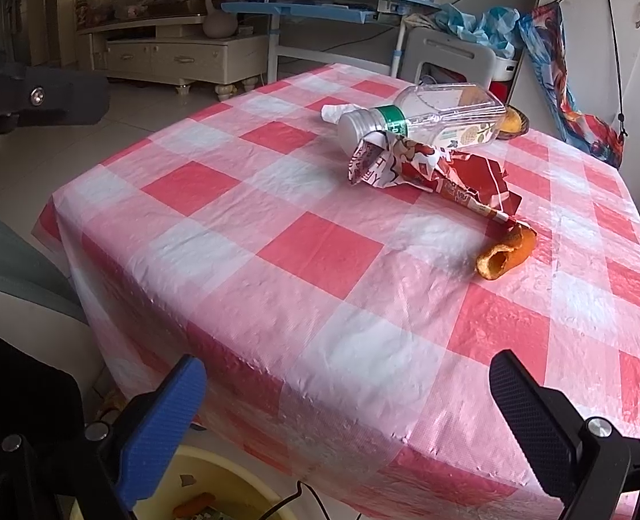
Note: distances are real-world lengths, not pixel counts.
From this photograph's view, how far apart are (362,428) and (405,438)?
18mm

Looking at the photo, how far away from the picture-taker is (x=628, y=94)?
0.749 meters

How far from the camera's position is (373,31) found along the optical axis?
128.1cm

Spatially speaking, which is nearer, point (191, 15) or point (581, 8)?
point (581, 8)

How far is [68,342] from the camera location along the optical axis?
1.335 feet

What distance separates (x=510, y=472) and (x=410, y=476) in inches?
1.80

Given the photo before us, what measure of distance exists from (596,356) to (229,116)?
0.378 m

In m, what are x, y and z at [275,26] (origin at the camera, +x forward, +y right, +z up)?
(1.311, -0.218, 1.040)

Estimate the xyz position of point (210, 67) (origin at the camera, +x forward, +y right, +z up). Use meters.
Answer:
(1.388, -0.519, 0.879)

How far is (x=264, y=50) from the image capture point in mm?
1474

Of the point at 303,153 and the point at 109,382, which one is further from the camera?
the point at 109,382

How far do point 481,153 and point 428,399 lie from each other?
0.967 feet

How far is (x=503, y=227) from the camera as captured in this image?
0.238 meters

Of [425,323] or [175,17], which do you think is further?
[175,17]

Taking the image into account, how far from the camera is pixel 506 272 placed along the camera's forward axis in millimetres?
202

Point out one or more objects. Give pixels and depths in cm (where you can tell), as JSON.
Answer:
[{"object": "orange peel", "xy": [505, 253], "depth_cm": 18.9}, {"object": "clear plastic bottle", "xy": [439, 113]}, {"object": "crumpled red wrapper", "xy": [405, 167]}]

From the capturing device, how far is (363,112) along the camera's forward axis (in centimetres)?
26.5

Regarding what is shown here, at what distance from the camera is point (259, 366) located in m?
0.148
